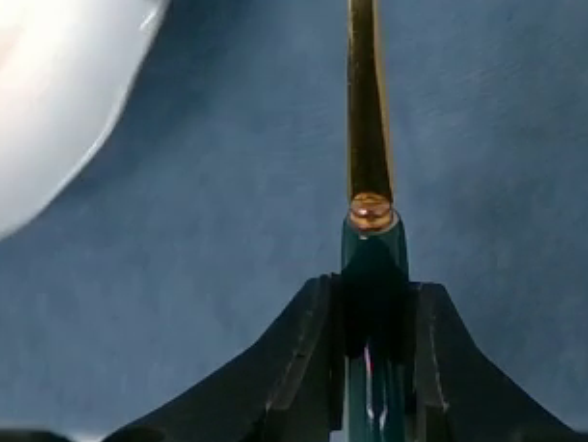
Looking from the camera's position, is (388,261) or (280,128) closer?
(388,261)

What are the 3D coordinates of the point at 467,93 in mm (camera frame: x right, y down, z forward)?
(42, -31, 178)

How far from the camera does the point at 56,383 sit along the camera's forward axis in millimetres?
256

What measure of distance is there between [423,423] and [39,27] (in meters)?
0.139

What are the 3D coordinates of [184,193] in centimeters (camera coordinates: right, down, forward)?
(-2.9, -0.8, 21.5)

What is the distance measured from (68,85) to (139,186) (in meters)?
0.048

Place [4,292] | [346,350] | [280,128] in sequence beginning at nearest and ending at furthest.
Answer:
[346,350] → [280,128] → [4,292]

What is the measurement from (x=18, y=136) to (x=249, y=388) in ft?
0.380

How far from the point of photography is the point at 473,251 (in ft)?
0.631

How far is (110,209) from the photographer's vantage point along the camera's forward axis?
0.736 feet

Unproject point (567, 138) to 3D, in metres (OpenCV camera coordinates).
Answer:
(0.065, -0.020, 0.174)

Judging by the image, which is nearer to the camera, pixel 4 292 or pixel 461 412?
pixel 461 412

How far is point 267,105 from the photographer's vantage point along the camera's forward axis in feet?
0.645

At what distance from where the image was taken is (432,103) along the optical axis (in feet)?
0.597

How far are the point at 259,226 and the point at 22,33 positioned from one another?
0.075m

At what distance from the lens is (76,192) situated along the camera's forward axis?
0.742ft

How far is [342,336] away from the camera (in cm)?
11.3

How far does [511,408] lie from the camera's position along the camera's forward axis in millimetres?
83

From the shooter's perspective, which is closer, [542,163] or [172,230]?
[542,163]

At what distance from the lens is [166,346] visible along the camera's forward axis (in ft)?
0.773

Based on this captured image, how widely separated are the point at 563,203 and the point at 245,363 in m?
0.109

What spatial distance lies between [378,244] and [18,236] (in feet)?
0.475

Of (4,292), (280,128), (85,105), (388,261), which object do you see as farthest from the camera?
(4,292)
